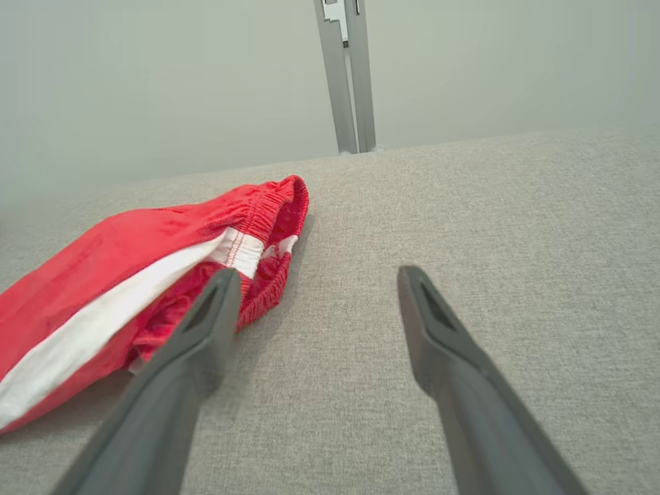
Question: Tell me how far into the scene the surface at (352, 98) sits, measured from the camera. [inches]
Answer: Roughly 28.4 inches from the viewpoint.

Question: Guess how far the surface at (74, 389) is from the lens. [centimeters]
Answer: Approximately 19.7 centimeters.

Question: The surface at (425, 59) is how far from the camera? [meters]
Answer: The camera is 0.674 meters from the surface at (425, 59).

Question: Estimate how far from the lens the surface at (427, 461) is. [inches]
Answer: Somewhere near 7.3 inches.

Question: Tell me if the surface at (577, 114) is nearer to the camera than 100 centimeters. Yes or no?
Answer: yes

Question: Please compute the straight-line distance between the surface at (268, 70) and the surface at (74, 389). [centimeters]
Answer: About 63.3 centimeters.

